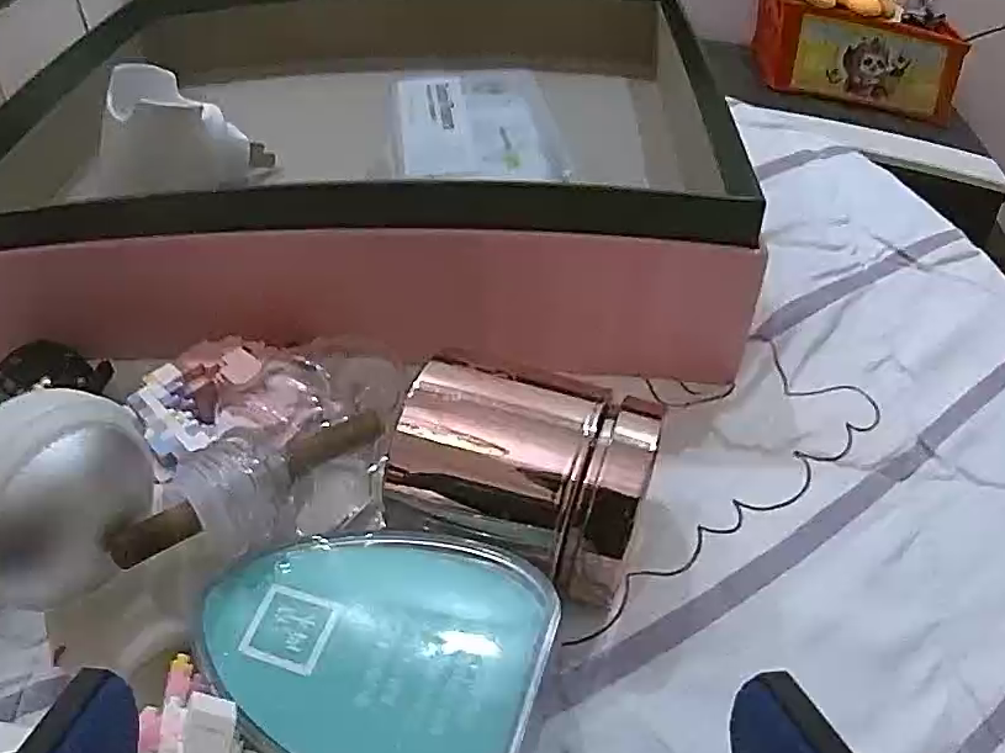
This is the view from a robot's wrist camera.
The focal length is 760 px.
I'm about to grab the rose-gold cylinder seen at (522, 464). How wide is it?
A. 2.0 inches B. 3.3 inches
A. 2.0 inches
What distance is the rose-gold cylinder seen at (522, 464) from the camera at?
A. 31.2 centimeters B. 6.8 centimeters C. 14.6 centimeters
C. 14.6 centimeters
